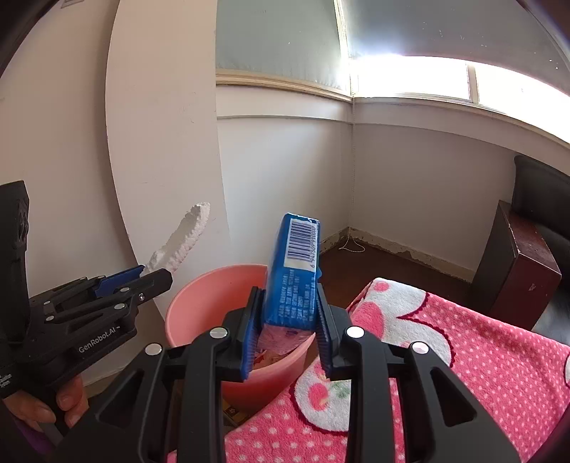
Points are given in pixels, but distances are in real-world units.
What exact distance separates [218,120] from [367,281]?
1059 millimetres

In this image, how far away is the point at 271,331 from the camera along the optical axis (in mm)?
99

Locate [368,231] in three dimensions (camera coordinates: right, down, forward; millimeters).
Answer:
(570, -21, 1454)

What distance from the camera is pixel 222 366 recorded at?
65 mm

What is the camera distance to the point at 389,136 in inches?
42.90

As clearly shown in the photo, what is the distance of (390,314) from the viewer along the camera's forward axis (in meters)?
0.290

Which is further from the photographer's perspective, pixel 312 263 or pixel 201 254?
pixel 201 254

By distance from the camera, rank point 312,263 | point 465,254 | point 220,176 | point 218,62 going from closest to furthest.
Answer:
point 312,263, point 220,176, point 218,62, point 465,254

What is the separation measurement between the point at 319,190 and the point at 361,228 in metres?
0.478

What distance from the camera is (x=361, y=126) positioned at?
47.20 inches

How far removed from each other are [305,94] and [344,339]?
106.7cm

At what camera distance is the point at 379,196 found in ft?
4.244

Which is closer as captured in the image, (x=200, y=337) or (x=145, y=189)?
(x=200, y=337)

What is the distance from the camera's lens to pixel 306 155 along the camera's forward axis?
3.493 ft

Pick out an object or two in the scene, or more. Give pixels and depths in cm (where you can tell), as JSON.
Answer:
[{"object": "blanket", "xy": [480, 349]}, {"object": "pack", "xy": [297, 274], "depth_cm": 11.0}]

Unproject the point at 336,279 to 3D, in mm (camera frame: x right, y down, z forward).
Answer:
(275, 248, 1171)

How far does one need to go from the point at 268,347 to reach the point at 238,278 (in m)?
0.283

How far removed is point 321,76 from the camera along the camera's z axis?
944 mm
